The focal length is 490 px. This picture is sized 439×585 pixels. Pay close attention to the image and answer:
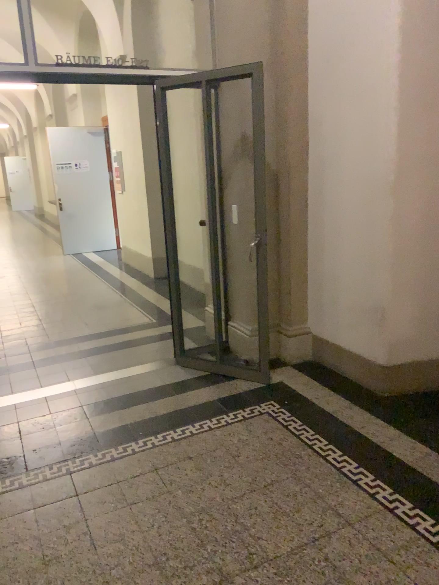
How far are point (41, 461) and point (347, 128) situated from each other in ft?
8.90

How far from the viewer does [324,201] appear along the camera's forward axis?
11.3 ft

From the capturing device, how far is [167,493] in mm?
2336

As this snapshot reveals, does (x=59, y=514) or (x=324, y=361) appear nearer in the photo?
(x=59, y=514)

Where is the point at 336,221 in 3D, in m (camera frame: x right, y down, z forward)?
(0.82, -0.45, 3.38)

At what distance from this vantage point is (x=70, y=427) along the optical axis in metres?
2.97

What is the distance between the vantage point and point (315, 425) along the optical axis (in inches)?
113

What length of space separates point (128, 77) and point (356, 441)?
9.09 feet

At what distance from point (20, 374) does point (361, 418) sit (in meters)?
2.54

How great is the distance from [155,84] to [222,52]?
550mm

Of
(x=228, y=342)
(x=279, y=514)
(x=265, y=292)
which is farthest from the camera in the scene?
(x=228, y=342)

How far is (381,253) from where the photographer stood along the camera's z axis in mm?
3035

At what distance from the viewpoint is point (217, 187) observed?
3.90 meters

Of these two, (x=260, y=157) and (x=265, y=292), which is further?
(x=265, y=292)

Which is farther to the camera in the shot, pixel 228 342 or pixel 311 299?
pixel 228 342

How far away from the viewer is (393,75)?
276 centimetres

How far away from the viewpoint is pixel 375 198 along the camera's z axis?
3.01m

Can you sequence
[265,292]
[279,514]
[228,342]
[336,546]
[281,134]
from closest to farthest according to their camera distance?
[336,546] → [279,514] → [265,292] → [281,134] → [228,342]

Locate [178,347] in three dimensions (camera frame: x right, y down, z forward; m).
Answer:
(-0.33, 0.50, 3.96)

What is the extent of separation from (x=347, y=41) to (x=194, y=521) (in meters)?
2.86

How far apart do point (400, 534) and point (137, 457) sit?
135 cm

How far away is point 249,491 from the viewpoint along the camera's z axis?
7.64ft

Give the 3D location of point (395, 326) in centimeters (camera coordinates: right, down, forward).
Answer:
(114, 26, 312)
